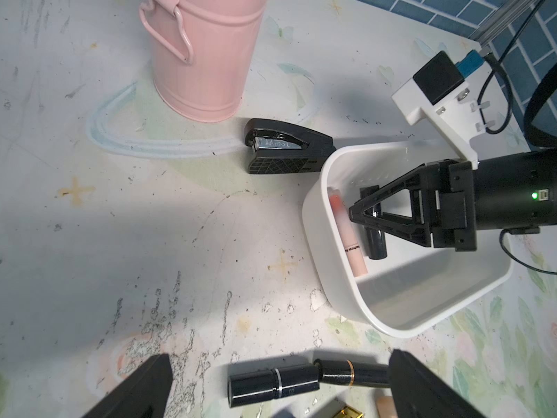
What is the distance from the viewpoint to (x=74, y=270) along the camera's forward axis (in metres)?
0.174

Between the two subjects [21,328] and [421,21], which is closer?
[21,328]

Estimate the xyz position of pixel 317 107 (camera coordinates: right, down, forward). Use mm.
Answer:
(52, -127, 326)

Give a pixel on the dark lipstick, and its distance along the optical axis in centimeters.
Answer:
[376,241], 26.1 centimeters

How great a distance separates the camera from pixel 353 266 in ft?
0.795

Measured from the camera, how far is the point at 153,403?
0.075m

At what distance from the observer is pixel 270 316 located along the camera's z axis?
0.703 ft

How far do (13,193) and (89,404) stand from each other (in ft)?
0.508

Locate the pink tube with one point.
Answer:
(344, 231)

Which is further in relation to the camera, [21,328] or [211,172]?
[211,172]

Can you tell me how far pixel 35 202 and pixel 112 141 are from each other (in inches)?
2.83

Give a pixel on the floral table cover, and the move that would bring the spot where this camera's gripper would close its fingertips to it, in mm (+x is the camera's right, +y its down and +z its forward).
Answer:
(61, 254), offset (-164, -25, 83)

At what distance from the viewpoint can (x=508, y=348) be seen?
0.313 metres

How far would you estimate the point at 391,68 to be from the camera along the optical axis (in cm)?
42.9

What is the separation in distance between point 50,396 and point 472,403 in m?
0.412

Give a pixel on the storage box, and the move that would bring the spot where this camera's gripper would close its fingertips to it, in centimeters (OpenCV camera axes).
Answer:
[311,231], offset (3.2, -3.4, 14.2)

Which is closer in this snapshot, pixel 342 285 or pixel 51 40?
pixel 342 285

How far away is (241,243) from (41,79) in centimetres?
21.9

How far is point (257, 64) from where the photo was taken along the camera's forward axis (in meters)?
0.310

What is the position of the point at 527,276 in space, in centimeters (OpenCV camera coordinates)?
(41.6, 10.5, 38.3)

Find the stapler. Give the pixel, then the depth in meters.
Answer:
(288, 152), 0.245 meters

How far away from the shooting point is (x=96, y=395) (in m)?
0.155

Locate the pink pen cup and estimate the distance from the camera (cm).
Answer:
(205, 61), 19.2 cm
